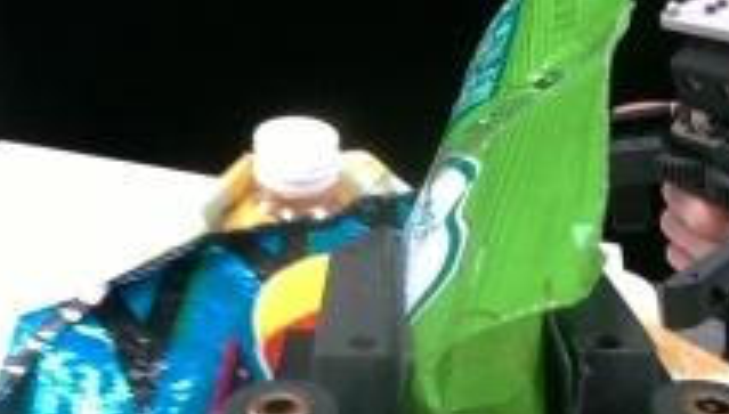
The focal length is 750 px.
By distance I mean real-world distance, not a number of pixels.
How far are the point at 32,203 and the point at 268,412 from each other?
0.52 meters

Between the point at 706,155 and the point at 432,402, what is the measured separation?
0.29 metres

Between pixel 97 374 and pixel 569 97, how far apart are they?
0.382ft

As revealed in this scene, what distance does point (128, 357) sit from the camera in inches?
6.36

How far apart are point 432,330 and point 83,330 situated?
107mm

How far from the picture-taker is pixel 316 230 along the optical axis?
21.5cm

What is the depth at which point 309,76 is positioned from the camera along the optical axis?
1288 millimetres

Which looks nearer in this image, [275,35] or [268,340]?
[268,340]

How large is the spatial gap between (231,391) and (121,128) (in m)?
1.37

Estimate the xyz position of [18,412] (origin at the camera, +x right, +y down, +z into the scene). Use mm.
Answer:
(-71, 43, 153)

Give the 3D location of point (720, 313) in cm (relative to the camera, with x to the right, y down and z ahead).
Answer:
(12.9, 3.9, 26.4)

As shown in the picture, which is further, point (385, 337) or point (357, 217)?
point (357, 217)

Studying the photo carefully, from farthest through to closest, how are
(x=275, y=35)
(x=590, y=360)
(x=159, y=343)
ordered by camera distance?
(x=275, y=35)
(x=159, y=343)
(x=590, y=360)

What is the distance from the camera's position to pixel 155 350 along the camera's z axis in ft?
0.54

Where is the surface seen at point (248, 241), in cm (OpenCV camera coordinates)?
(-3.2, 1.0, 20.5)

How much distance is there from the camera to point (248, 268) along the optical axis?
0.20m

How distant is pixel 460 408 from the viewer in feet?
0.27

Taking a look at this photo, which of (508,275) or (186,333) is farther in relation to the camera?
(186,333)

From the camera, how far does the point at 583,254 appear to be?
80 mm

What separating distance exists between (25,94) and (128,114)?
0.22 meters

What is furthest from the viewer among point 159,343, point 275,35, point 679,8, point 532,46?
point 275,35

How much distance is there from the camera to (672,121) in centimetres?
35.6

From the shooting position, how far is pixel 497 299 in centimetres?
8.0
